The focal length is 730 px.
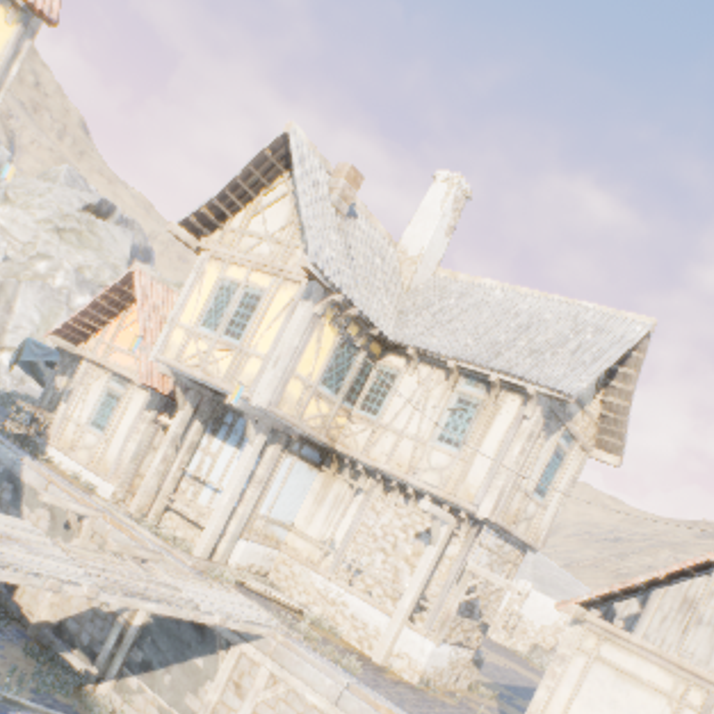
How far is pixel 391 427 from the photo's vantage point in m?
17.7

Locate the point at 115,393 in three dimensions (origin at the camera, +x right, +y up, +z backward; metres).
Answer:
(-7.16, -1.22, -21.88)

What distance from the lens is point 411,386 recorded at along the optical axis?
18.0m

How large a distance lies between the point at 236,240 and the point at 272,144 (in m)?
2.32

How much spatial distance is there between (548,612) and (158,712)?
2307 centimetres

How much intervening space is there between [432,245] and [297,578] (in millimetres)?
9850

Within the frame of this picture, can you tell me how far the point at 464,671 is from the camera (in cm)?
1694

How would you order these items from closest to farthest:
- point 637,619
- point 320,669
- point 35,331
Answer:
point 320,669 < point 637,619 < point 35,331

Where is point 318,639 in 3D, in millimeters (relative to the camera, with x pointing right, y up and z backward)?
(-822, -6004, -14632)

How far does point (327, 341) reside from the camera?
17230 mm

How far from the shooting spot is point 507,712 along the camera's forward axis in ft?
55.4

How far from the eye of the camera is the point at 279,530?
18498 mm

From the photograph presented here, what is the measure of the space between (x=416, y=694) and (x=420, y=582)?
250 cm

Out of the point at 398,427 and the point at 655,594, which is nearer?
the point at 655,594

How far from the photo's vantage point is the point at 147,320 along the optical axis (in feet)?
69.0

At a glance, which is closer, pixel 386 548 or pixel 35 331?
pixel 386 548

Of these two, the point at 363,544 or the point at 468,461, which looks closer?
the point at 468,461

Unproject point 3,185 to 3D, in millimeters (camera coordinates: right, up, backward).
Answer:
(-25545, 11755, -56406)

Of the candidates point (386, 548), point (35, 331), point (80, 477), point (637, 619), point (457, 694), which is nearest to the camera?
point (637, 619)

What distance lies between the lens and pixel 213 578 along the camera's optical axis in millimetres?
16242

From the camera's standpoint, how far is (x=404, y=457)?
17.2 metres

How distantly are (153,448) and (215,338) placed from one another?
5181 mm

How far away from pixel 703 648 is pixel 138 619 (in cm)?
1146
